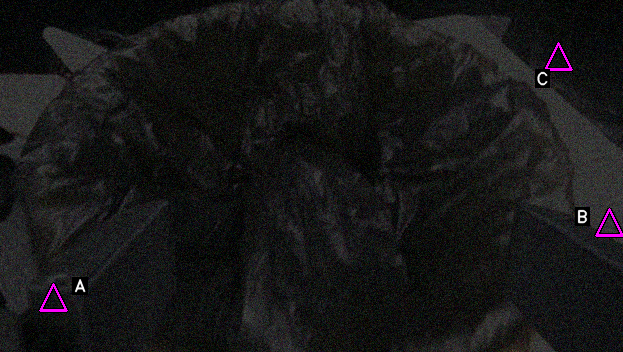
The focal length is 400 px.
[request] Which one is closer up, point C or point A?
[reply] Point A is nearer.
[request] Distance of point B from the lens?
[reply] 391 mm.
